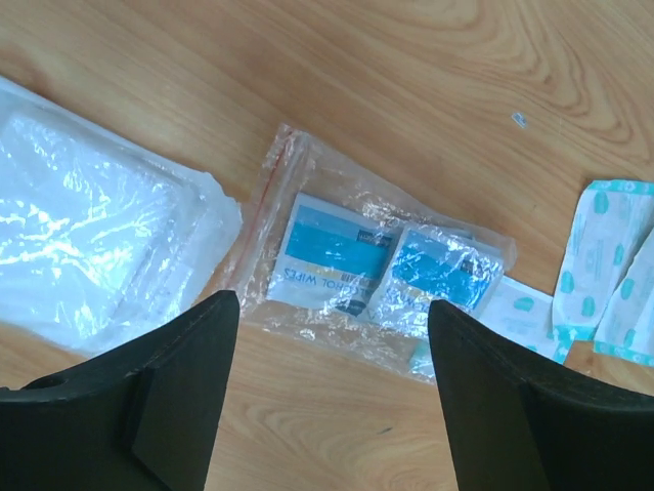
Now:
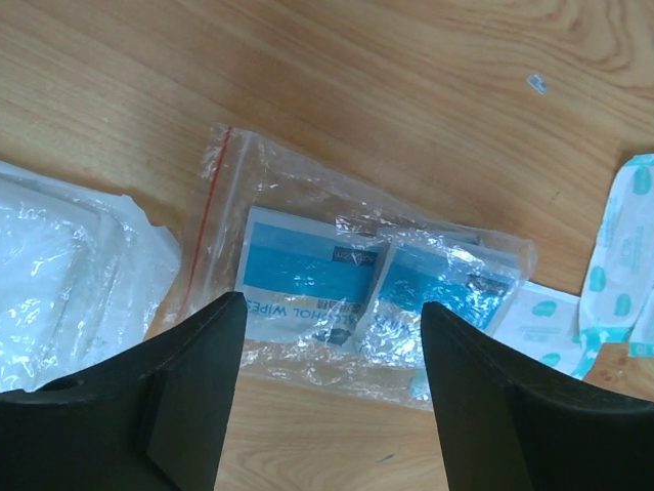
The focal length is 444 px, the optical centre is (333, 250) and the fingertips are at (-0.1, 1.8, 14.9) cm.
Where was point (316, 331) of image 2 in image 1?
[338, 300]
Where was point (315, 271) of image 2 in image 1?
[343, 248]
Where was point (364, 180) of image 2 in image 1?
[387, 179]
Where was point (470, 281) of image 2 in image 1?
[463, 266]
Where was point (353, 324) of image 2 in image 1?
[368, 296]
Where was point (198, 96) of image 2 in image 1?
[269, 105]
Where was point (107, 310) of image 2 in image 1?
[176, 265]
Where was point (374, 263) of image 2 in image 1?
[388, 247]
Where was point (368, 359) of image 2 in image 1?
[379, 328]
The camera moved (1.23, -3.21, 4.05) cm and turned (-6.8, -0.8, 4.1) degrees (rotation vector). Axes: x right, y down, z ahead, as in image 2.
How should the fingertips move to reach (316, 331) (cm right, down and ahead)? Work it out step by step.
Match in image 1: (338, 300)
Lens distortion: small
Corrected for the turn = (338, 300) rotated by (6.8, 0.8, -4.1) degrees = (346, 246)
Disparity in y = 246 − 331 = -85 px
Pixels from centre = 246 − 250 = -4 px
Depth = (focal length × move down − pixels from centre × move ahead) / disparity = (444 × (-3.21) − (-4) × 4.05) / (-85) = (-1425.24 − (-16.2)) / (-85) = -1409.04 / (-85) = 16.6 cm
Right of the camera = (x − centre x) × depth / focal length = (316 − 333) × 16.6 / 444 = -0.6 cm
Down from the camera = (y − centre y) × depth / focal length = (331 − 250) × 16.6 / 444 = 3.0 cm
From the fingertips = (right, down, depth) − fingertips = (-0.6, 3.0, 16.6) − (-0.1, 1.8, 14.9) = (-0.5, 1.2, 1.7) cm
Between the fingers? no
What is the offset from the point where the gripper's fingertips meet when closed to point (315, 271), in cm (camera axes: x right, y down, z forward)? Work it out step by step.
Match in image 1: (343, 248)
Lens distortion: small
Corrected for the turn = (343, 248) rotated by (6.8, 0.8, -4.1) degrees = (347, 194)
Disparity in y = 194 − 271 = -77 px
Pixels from centre = 194 − 250 = -56 px
Depth = (focal length × move down − pixels from centre × move ahead) / disparity = (444 × (-3.21) − (-56) × 4.05) / (-77) = (-1425.24 − (-226.8)) / (-77) = -1198.44 / (-77) = 15.6 cm
Right of the camera = (x − centre x) × depth / focal length = (315 − 333) × 15.6 / 444 = -0.6 cm
Down from the camera = (y − centre y) × depth / focal length = (271 − 250) × 15.6 / 444 = 0.7 cm
From the fingertips = (right, down, depth) − fingertips = (-0.6, 0.7, 15.6) − (-0.1, 1.8, 14.9) = (-0.5, -1.1, 0.7) cm
Between the fingers? maybe
